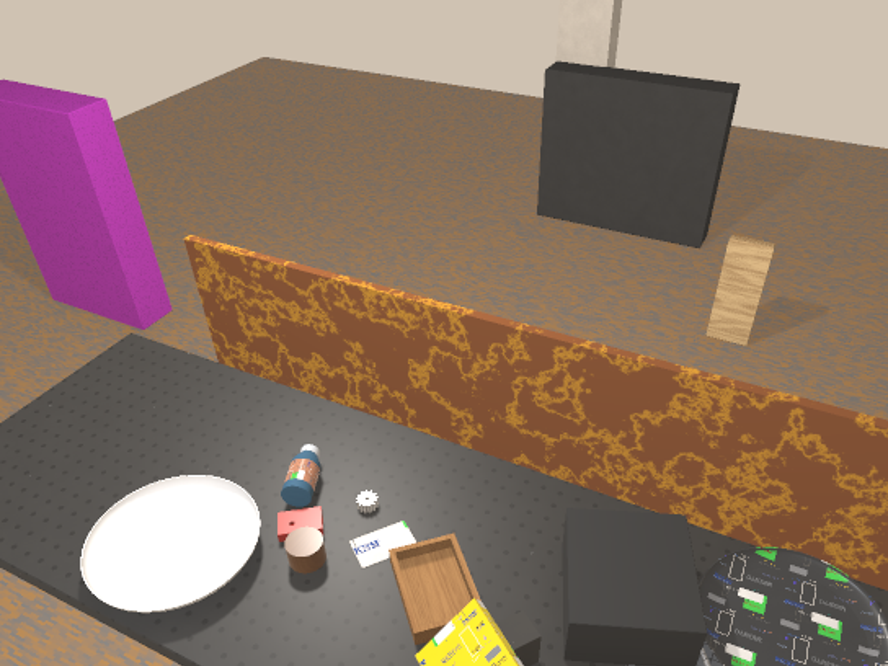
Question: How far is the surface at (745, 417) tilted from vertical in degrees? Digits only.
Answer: 0

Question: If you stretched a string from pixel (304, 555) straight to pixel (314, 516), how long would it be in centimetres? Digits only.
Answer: 9.1

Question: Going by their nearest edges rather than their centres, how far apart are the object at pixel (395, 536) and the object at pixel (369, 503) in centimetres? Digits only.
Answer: 3.7

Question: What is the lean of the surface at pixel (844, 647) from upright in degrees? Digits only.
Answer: 90

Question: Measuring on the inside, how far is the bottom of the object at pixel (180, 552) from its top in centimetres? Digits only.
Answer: 3.0

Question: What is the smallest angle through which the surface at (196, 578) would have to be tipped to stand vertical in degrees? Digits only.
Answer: 89

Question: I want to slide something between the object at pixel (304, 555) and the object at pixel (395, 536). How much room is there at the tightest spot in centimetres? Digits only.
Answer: 3.6

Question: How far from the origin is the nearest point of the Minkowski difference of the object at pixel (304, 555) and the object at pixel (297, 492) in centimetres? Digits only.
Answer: 6.9

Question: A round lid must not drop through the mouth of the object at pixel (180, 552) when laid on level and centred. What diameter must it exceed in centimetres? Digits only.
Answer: 24.0

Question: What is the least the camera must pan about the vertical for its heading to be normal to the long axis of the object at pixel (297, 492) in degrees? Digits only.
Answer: 85

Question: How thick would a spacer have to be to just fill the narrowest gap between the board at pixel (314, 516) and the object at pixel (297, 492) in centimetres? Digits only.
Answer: 1.4

